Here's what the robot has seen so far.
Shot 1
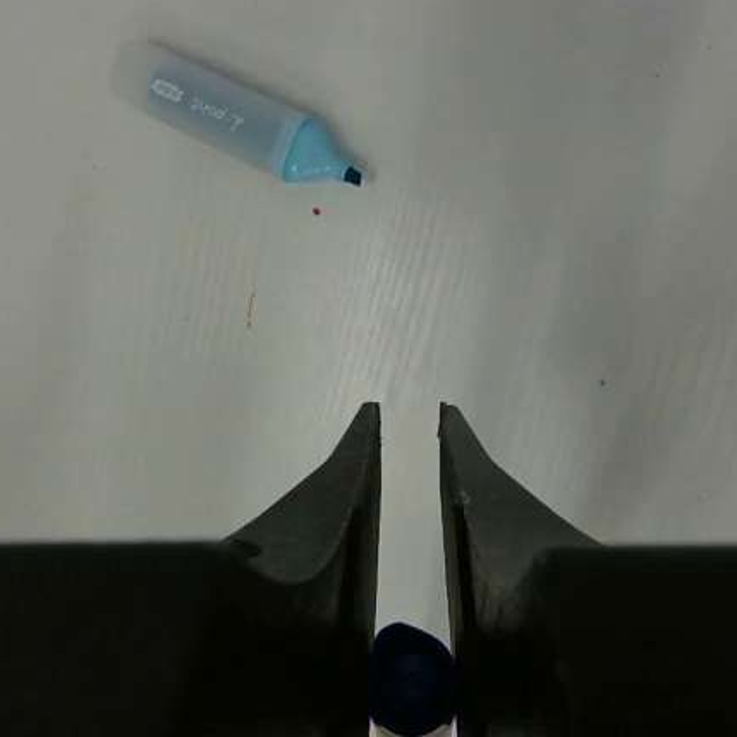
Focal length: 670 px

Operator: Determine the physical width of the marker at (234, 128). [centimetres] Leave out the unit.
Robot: 2.4
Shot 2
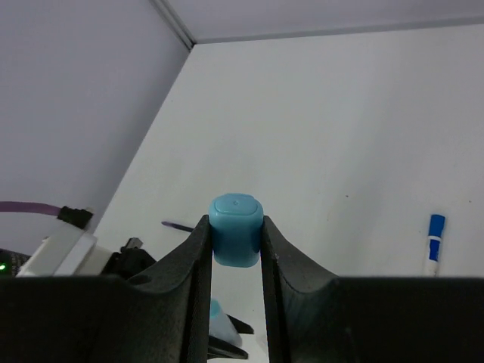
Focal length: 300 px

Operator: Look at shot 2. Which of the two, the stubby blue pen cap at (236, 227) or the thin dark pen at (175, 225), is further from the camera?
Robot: thin dark pen
